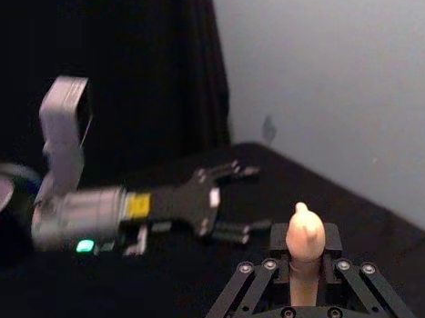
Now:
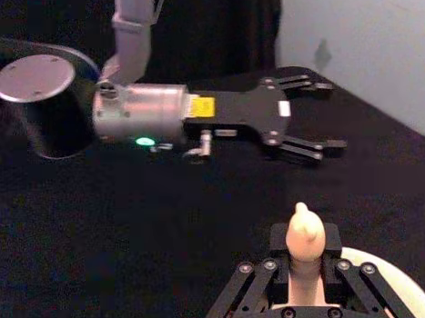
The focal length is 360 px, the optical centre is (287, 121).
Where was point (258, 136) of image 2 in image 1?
[191, 227]
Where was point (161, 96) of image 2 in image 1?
[97, 202]
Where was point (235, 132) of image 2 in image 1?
[170, 224]
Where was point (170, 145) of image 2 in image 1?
[111, 245]
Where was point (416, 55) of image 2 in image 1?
[345, 126]
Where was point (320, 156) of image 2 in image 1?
[247, 239]
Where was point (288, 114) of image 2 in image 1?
[217, 202]
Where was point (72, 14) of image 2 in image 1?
[24, 117]
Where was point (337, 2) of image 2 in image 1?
[274, 82]
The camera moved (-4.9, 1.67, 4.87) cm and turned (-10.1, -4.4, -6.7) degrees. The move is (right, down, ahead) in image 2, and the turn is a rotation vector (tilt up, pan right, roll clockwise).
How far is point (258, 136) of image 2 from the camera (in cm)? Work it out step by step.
Match in image 1: (191, 227)
Lens distortion: small
Without the rotation = (191, 227) rotated by (10.1, 4.4, 6.7) degrees = (215, 150)
Shift in x = 215 − 258 = -43 px
Pixels from centre = 215 − 287 = -72 px
Depth = (focal length × move right − pixels from centre × move ahead) / shift = (360 × (-4.9) − (-72) × 4.87) / (-43) = (-1764 − (-350.64)) / (-43) = -1413.36 / (-43) = 32.9 cm
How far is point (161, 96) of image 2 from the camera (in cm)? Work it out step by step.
Match in image 1: (97, 202)
Lens distortion: small
Without the rotation = (97, 202) rotated by (10.1, 4.4, 6.7) degrees = (130, 116)
Shift in x = 130 − 161 = -31 px
Pixels from centre = 130 − 287 = -157 px
Depth = (focal length × move right − pixels from centre × move ahead) / shift = (360 × (-4.9) − (-157) × 4.87) / (-31) = (-1764 − (-764.59)) / (-31) = -999.41 / (-31) = 32.2 cm
